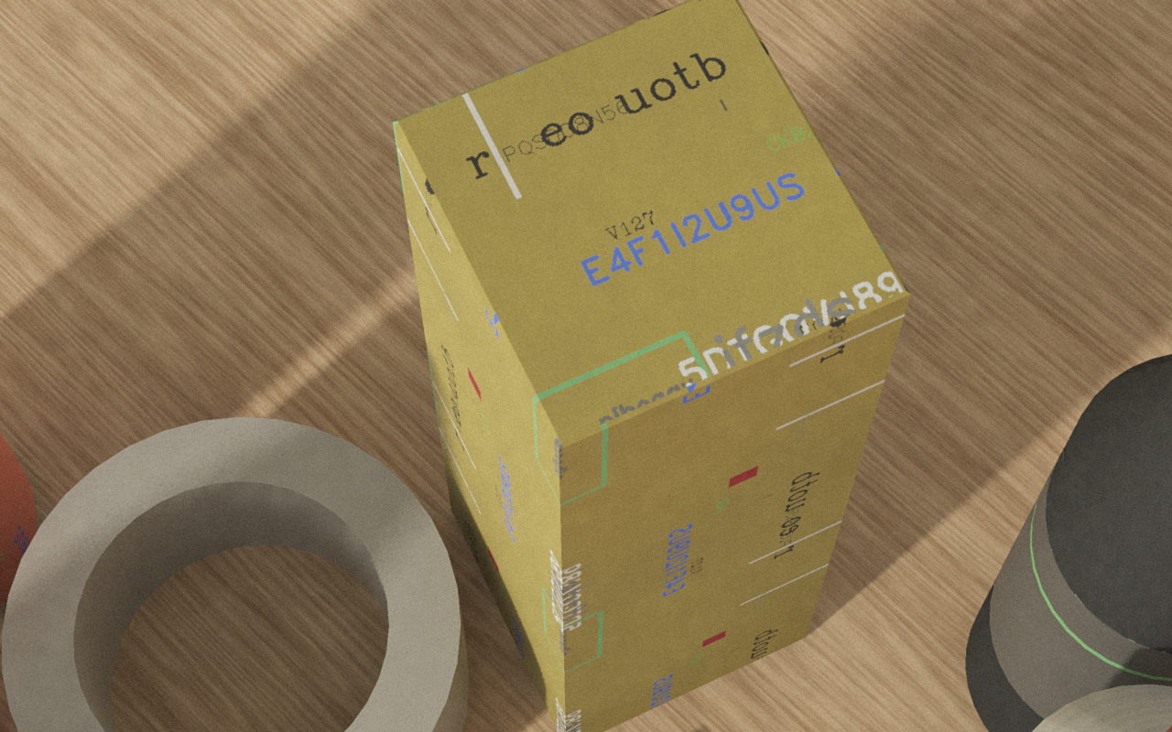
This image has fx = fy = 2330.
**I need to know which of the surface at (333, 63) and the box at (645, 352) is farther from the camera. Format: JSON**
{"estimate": "surface at (333, 63)"}

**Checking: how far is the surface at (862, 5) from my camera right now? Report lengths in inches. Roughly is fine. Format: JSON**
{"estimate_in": 27}

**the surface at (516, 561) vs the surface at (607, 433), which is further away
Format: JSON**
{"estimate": "surface at (516, 561)"}

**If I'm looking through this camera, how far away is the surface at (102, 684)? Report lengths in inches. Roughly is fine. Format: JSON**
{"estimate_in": 23}

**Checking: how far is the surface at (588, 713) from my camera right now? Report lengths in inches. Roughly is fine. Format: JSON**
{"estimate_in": 23}

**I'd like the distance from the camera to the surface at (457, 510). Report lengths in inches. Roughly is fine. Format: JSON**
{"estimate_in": 24}

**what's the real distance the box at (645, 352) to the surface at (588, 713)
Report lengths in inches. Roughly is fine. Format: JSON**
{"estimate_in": 7}

